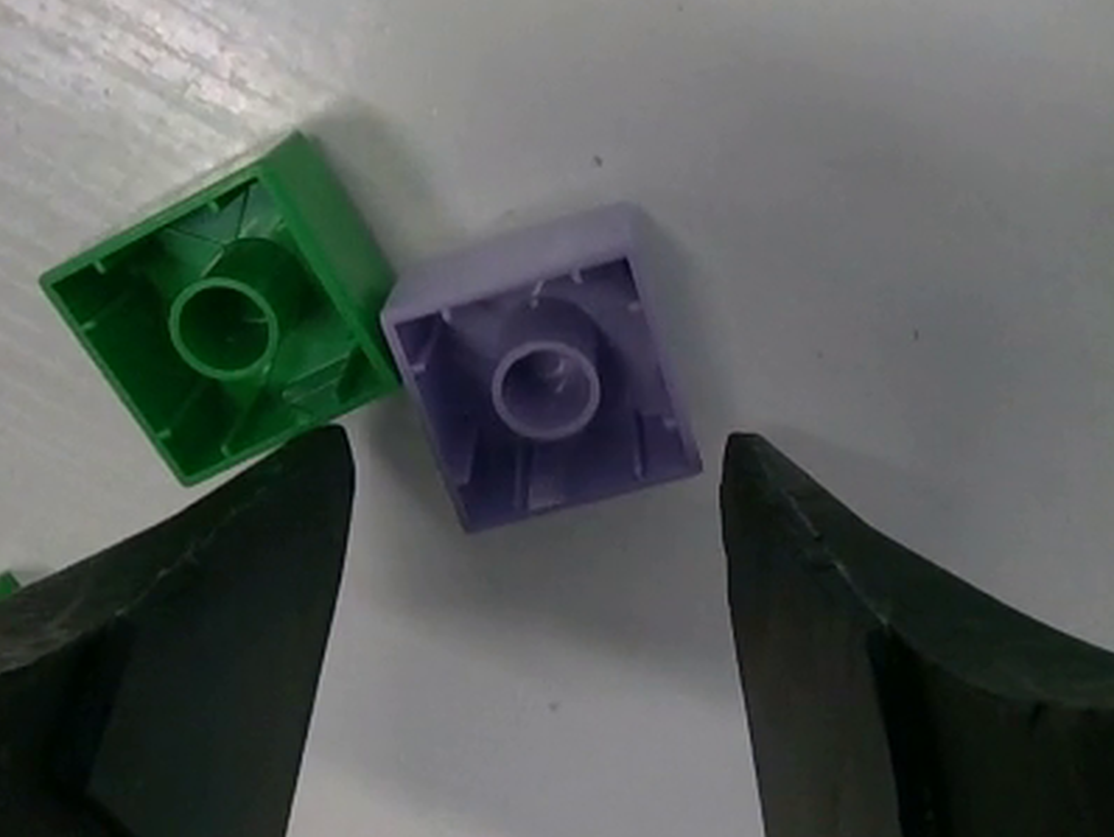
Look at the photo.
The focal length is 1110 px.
**Question:** Not the length, the width: how wide is the purple lego @ (522,337)? Answer in centimetres. Use a full sentence.
**Answer:** The purple lego @ (522,337) is roughly 3.1 cm across.

**Question:** Checking: how far is the green lego @ (228,312) from my camera right now? Answer in centimetres. Use a full sentence.
**Answer:** The image puts the green lego @ (228,312) at a depth of 14.4 cm.

**Question:** Please tell me the depth of the purple lego @ (522,337) as seen from the camera. Answer in centimetres. Use a full sentence.
**Answer:** Relative to the camera, the purple lego @ (522,337) sits at a depth of 13.2 cm.

